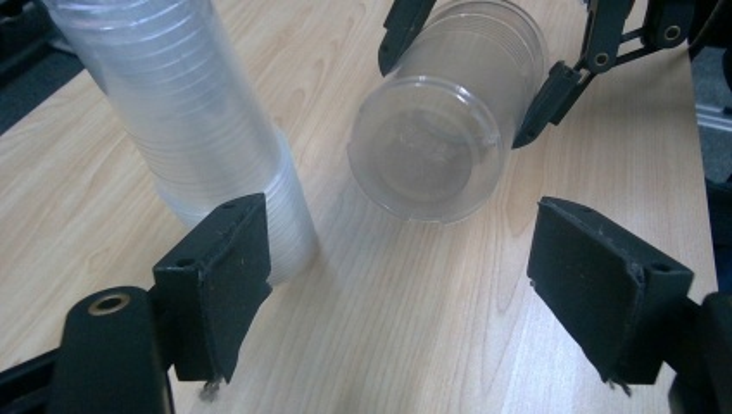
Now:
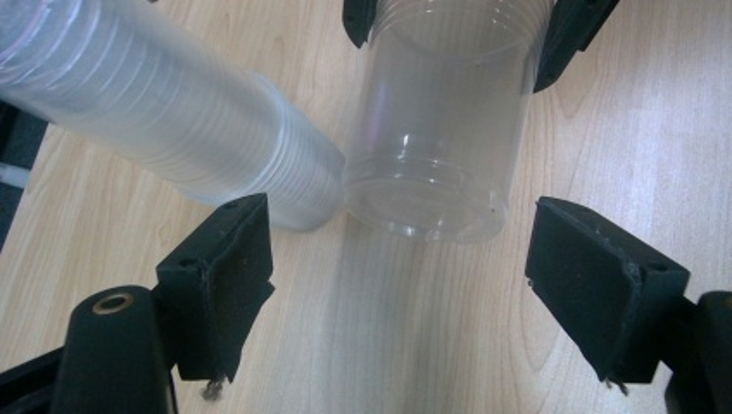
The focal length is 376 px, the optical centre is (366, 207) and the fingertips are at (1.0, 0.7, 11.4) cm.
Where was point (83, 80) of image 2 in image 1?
[148, 53]
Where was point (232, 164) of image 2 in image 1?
[224, 183]
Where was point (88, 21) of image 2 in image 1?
[180, 15]
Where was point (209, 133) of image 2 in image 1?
[220, 147]
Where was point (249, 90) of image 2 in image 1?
[265, 129]
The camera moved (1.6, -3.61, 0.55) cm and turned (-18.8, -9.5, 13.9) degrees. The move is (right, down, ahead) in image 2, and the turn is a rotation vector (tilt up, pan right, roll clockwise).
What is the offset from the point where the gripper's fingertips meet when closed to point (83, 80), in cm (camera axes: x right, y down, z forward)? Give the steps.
Same point in image 1: (148, 53)
Lens distortion: small
Without the rotation = (148, 53) rotated by (18.8, 9.5, -13.9) degrees = (147, -33)
Shift in y = -33 − 80 = -113 px
Pixels from centre = -33 − 207 = -240 px
Depth = (focal length × move down − pixels from centre × move ahead) ÷ shift = (376 × (-3.61) − (-240) × 0.55) ÷ (-113) = (-1357.36 − (-132)) ÷ (-113) = -1225.36 ÷ (-113) = 10.8 cm
Right of the camera = (x − centre x) × depth ÷ focal length = (83 − 366) × 10.8 ÷ 376 = -8.1 cm
Down from the camera = (y − centre y) × depth ÷ focal length = (80 − 207) × 10.8 ÷ 376 = -3.6 cm
From the fingertips = (right, down, depth) − fingertips = (-8.1, -3.6, 10.8) − (1.0, 0.7, 11.4) = (-9.1, -4.3, -0.6) cm
Between the fingers? no
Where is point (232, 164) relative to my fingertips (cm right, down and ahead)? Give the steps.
Same point in image 1: (224, 183)
Lens distortion: small
Without the rotation = (224, 183) rotated by (18.8, 9.5, -13.9) degrees = (268, 86)
Shift in y = 86 − 164 = -78 px
Pixels from centre = 86 − 207 = -121 px
Depth = (focal length × move down − pixels from centre × move ahead) ÷ shift = (376 × (-3.61) − (-121) × 0.55) ÷ (-78) = (-1357.36 − (-66.55)) ÷ (-78) = -1290.81 ÷ (-78) = 16.5 cm
Right of the camera = (x − centre x) × depth ÷ focal length = (232 − 366) × 16.5 ÷ 376 = -5.9 cm
Down from the camera = (y − centre y) × depth ÷ focal length = (164 − 207) × 16.5 ÷ 376 = -1.9 cm
From the fingertips = (right, down, depth) − fingertips = (-5.9, -1.9, 16.5) − (1.0, 0.7, 11.4) = (-6.9, -2.6, 5.1) cm
Between the fingers? no
